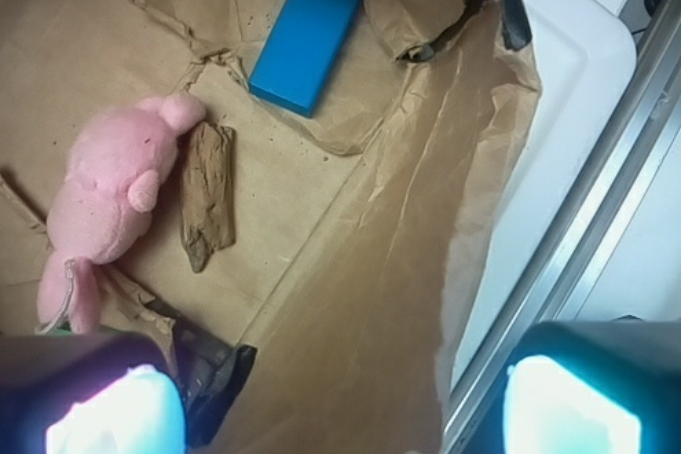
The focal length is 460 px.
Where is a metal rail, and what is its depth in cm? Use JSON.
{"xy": [639, 143], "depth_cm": 22.0}
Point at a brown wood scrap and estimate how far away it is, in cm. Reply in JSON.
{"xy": [208, 194], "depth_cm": 19.5}
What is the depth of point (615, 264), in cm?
23.0
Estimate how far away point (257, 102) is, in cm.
20.9
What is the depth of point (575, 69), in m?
0.22
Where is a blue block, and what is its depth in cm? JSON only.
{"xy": [306, 39], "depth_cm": 19.7}
